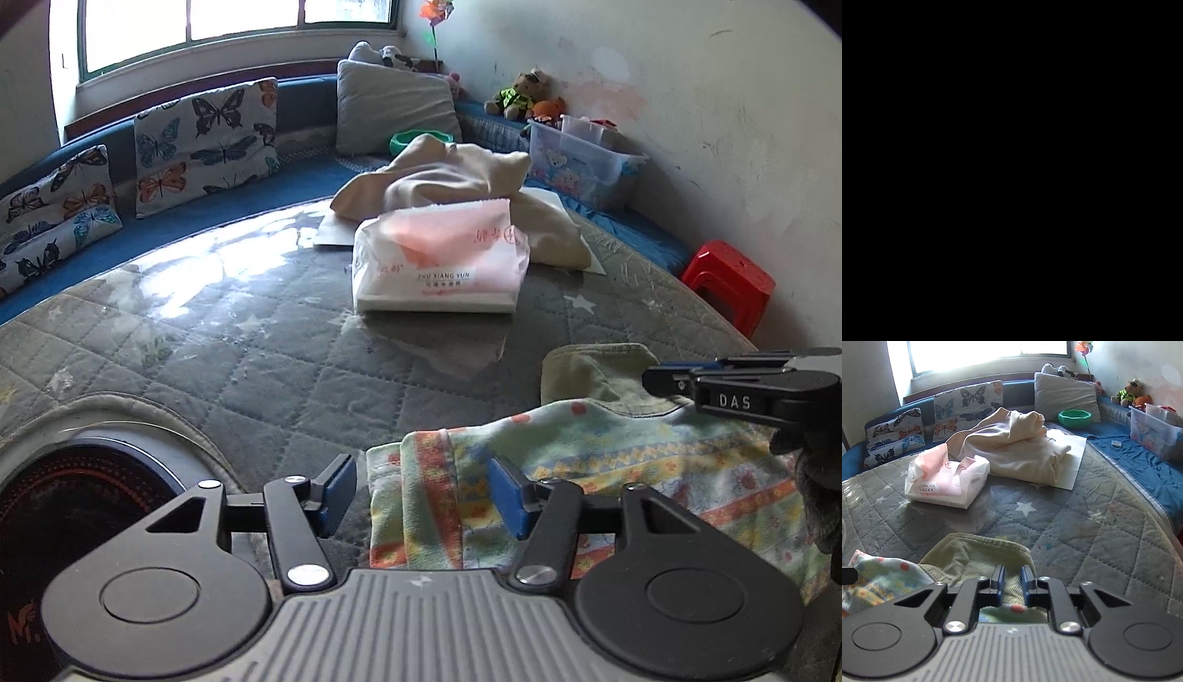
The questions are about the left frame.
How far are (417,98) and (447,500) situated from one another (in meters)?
1.878

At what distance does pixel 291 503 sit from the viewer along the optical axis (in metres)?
0.087

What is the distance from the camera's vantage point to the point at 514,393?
0.241 meters

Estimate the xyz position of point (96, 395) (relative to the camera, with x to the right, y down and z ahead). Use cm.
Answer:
(-23.3, 2.0, 20.5)

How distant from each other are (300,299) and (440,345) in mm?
115

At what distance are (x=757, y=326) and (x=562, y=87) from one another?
1287 millimetres

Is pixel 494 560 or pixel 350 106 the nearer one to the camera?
pixel 494 560

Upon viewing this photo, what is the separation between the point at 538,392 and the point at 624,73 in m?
1.627

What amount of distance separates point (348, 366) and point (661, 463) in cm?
19.5

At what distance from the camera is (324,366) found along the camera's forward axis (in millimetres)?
243

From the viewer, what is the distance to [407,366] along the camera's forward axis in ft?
0.815

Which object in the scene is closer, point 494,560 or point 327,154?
point 494,560

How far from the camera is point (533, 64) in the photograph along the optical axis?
4.544 feet

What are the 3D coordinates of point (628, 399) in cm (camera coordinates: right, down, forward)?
(13.2, 2.0, 22.5)

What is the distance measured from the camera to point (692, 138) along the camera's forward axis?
3.238ft

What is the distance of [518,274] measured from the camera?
26.6 centimetres

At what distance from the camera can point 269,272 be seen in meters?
0.309

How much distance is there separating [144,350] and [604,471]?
31.1cm

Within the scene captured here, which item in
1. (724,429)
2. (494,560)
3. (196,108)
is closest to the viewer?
(494,560)

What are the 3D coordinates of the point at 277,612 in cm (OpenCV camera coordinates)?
(-2.3, 3.8, 4.9)

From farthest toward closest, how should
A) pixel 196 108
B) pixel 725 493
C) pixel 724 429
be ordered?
1. pixel 196 108
2. pixel 724 429
3. pixel 725 493

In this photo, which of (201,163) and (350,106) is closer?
(201,163)

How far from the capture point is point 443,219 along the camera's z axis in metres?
0.252
